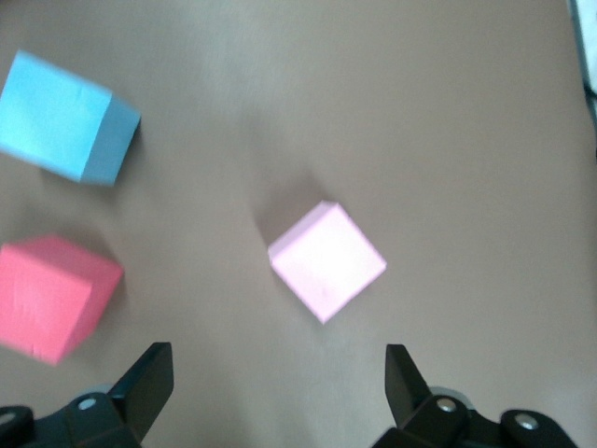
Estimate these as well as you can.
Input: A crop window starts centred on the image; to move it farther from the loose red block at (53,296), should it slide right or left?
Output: Right
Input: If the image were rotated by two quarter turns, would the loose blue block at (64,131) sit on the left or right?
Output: Right
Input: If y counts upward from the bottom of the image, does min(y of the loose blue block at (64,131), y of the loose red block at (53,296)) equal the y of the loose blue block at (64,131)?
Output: No
